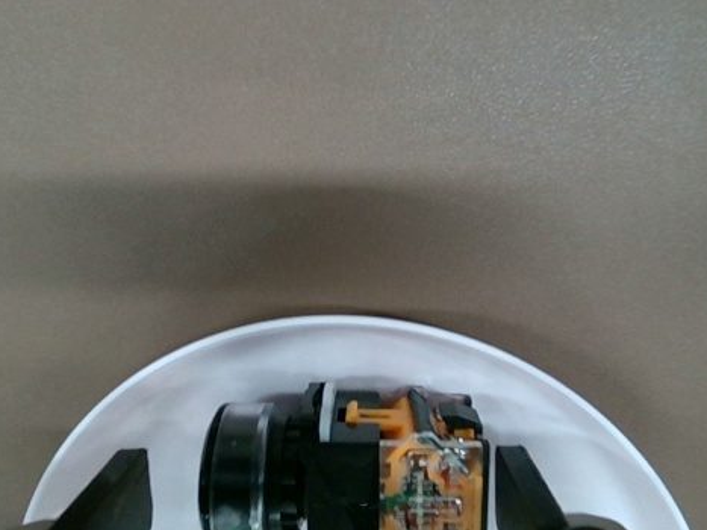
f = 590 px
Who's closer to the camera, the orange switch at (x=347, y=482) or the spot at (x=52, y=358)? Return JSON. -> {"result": "orange switch at (x=347, y=482)"}
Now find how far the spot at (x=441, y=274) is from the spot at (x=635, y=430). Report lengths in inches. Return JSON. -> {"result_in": 2.7}
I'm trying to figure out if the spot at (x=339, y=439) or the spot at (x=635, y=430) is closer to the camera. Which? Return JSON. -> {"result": "spot at (x=339, y=439)"}
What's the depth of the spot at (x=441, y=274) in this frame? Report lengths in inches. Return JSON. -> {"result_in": 6.1}
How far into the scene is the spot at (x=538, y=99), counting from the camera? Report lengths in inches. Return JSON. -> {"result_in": 5.7}
